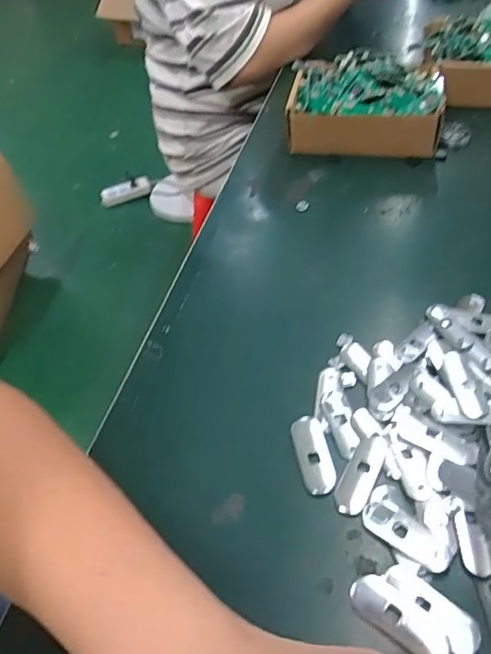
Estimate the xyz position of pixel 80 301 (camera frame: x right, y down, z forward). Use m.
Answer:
(-0.468, -0.075, 1.500)

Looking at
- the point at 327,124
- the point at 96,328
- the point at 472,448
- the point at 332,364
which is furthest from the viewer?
the point at 96,328

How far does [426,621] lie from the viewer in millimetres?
269

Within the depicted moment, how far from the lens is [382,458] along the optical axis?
12.95 inches

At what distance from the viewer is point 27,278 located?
1520 millimetres

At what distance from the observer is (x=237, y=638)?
0.210 meters

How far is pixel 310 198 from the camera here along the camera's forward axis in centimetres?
51.4

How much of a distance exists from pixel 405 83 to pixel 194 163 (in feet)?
1.597

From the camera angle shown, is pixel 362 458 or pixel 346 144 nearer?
pixel 362 458

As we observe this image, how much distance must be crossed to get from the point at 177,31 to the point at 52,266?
3.149ft

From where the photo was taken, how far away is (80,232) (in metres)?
1.615

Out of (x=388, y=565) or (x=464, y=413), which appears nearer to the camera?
(x=388, y=565)

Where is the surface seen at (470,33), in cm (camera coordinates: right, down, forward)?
(27.6, -36.0, 59.8)

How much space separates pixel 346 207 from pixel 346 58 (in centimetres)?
19.1

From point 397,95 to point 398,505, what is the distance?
412 millimetres

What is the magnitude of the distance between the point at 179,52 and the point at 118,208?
0.903 metres

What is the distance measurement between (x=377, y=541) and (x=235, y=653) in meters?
0.122

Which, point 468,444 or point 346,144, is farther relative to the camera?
point 346,144

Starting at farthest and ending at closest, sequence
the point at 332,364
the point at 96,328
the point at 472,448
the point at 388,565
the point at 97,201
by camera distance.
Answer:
the point at 97,201
the point at 96,328
the point at 332,364
the point at 472,448
the point at 388,565

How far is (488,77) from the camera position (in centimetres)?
56.7

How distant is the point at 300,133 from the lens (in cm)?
55.4

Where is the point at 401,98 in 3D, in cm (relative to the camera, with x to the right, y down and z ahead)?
(16.4, -24.0, 52.2)

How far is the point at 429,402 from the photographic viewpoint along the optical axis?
340 mm
